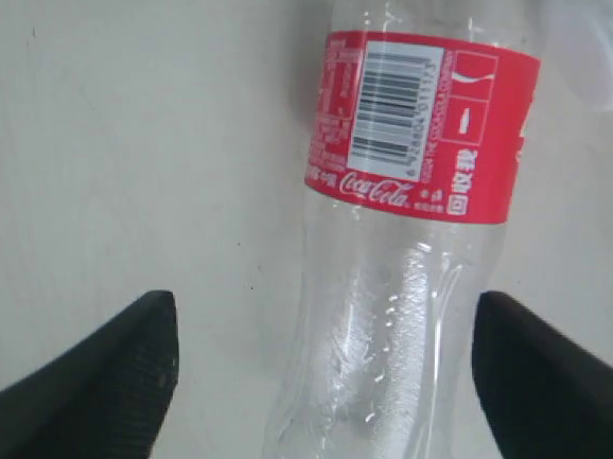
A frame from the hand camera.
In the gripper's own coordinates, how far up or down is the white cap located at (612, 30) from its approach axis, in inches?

Move the gripper 2.5 in up.

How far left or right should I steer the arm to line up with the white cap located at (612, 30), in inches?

3.1 in right, more or less.

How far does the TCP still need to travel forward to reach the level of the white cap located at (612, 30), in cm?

5.1 cm from the fingertips.

